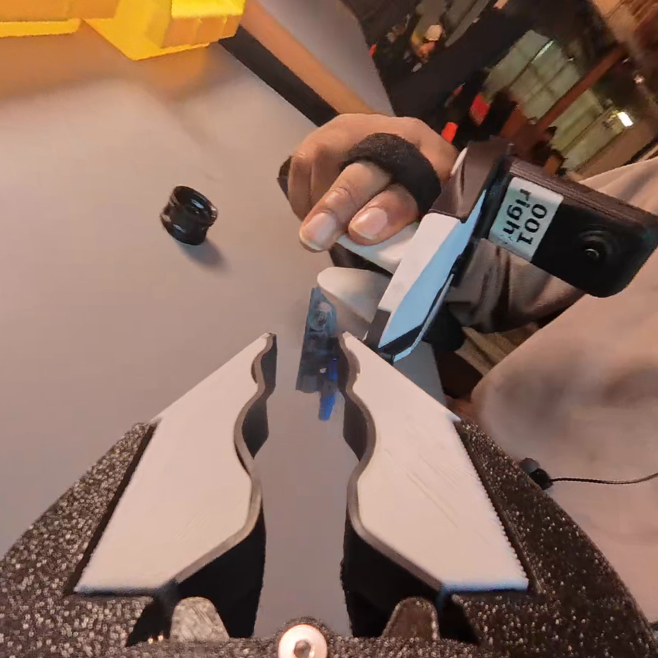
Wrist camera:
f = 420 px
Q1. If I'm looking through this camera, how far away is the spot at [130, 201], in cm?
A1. 26.7 cm

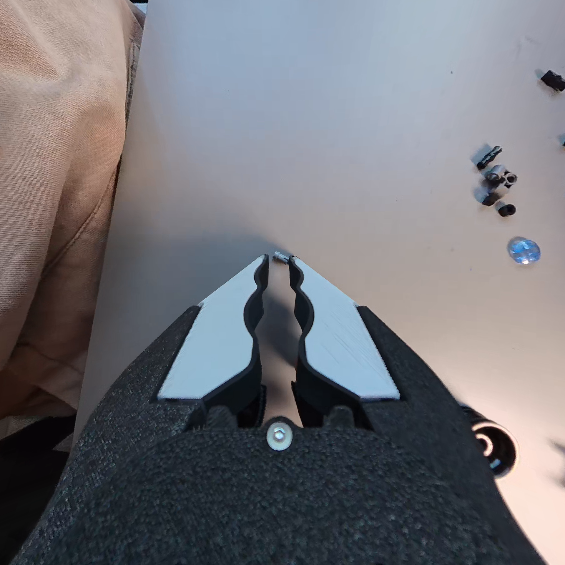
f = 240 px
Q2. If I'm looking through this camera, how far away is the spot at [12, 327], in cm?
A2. 11.5 cm

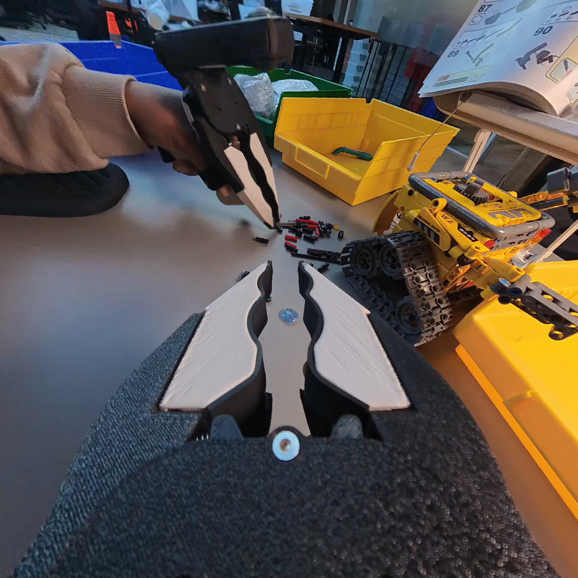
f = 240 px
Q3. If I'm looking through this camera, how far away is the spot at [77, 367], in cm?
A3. 17.4 cm

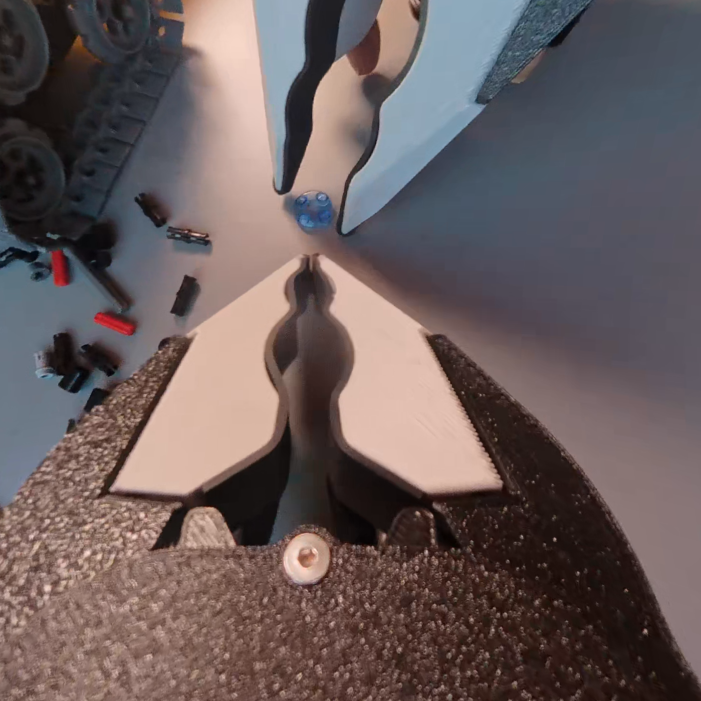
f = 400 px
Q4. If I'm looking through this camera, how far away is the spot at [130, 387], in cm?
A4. 8.1 cm

